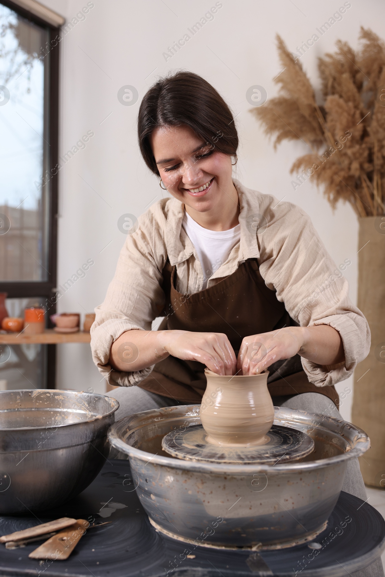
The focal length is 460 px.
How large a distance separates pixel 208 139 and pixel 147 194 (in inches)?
65.8

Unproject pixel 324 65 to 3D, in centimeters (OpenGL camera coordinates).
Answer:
(64, 109, -225)

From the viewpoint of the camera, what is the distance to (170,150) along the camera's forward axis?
3.86 ft

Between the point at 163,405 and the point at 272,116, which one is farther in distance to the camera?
the point at 272,116

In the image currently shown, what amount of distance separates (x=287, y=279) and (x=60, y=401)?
656 mm

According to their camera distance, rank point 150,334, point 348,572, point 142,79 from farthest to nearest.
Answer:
1. point 142,79
2. point 150,334
3. point 348,572

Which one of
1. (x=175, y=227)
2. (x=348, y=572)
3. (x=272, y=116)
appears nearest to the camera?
(x=348, y=572)

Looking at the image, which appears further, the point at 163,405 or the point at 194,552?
the point at 163,405

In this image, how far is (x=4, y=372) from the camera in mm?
2764

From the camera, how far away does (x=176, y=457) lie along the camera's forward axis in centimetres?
81

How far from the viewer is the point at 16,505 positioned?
2.52 ft

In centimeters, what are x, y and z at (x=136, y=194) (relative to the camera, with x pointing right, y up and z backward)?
(-34, 57, -282)

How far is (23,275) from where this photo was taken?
2.90 m

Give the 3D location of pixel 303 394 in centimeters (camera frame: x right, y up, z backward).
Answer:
(30, -28, -123)

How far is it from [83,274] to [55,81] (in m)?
1.27

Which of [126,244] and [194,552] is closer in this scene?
[194,552]

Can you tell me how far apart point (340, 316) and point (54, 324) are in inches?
87.5

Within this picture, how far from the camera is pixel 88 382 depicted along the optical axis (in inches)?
117

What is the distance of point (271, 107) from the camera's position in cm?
236

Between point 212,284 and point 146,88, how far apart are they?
194cm

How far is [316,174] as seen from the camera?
225 centimetres

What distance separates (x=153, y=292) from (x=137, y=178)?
5.27ft

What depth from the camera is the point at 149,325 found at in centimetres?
140
